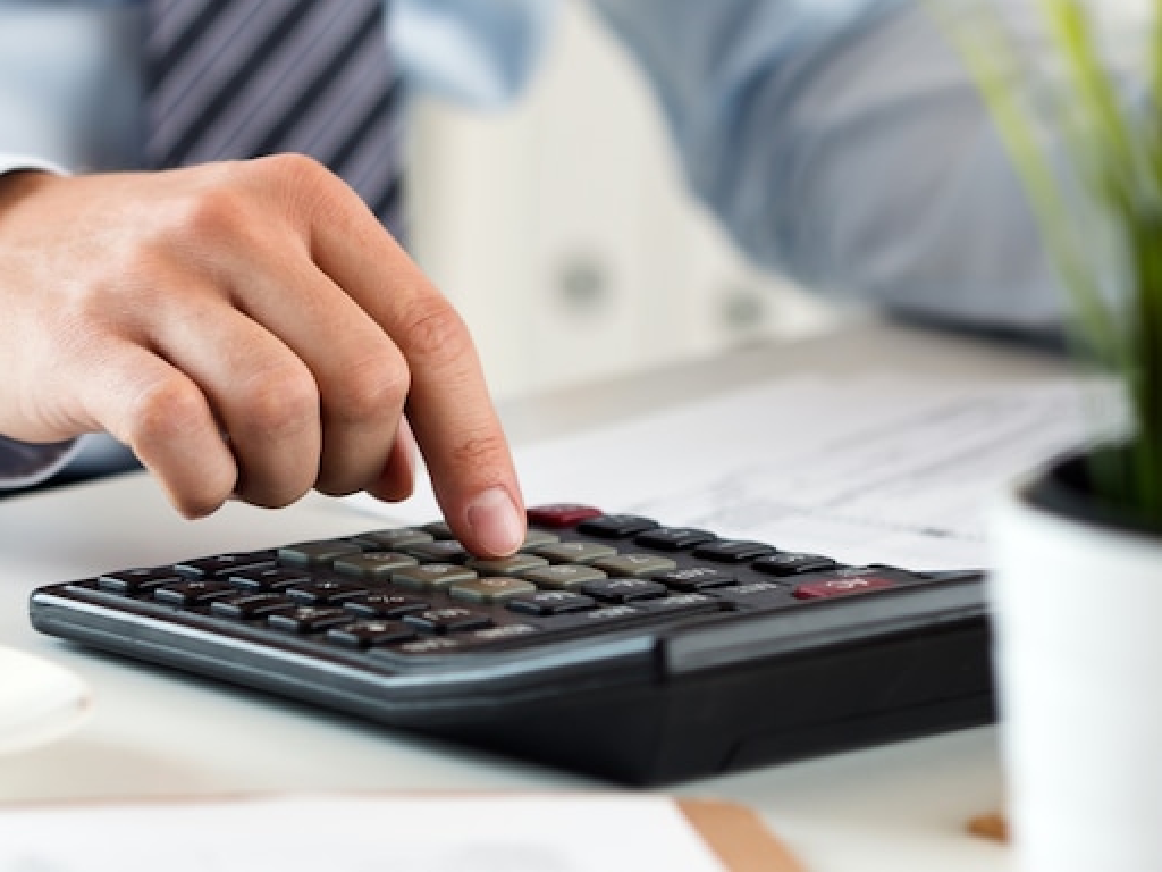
The calculator key located at (843, 587) — how long is it?
=> 0.8 inches
Let me know the depth of the calculator located at (568, 641).
A: 5.8 inches
B: 12.0 inches
C: 24.5 inches
D: 50.3 inches
=> C
Could you tell me how long the calculator located at (568, 641) is in the real world?
A: 34.3 inches
B: 7.3 inches
C: 15.9 inches
D: 74.2 inches
=> B
From the camera, how far is the paper document located at (827, 464)?
A: 35.5 inches
B: 62.3 inches
C: 109.2 inches
=> A
Distance of the calculator key located at (843, 587) relative to the calculator located at (568, 641)?
A: 2.5 inches
B: 1.7 inches
=> A
